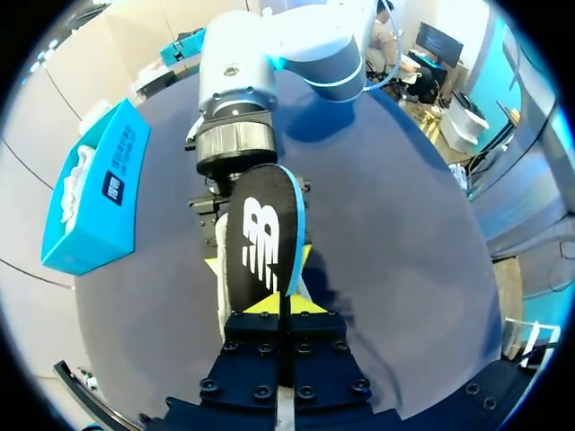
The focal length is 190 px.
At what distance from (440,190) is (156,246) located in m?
0.512

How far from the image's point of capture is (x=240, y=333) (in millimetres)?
73

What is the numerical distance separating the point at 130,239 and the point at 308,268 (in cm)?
31.8

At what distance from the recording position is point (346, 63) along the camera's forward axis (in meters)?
0.169

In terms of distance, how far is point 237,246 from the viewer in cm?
12.6

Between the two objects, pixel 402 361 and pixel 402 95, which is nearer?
pixel 402 361

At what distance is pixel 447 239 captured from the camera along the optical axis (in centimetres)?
22.9

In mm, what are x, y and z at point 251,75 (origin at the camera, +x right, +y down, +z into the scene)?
(-36, -150, 154)

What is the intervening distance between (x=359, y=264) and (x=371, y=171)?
0.501ft

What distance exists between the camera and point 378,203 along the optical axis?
0.263 meters

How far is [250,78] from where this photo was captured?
0.503ft

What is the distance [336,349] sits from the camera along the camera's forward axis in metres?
0.063

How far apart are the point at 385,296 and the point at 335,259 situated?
88mm

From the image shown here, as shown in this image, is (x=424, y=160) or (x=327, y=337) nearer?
(x=327, y=337)

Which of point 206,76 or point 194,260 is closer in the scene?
point 206,76

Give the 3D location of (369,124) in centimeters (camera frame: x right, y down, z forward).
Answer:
(17.1, -19.5, 32.6)

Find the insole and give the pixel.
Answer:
[265,238]

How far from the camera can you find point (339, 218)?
259 mm
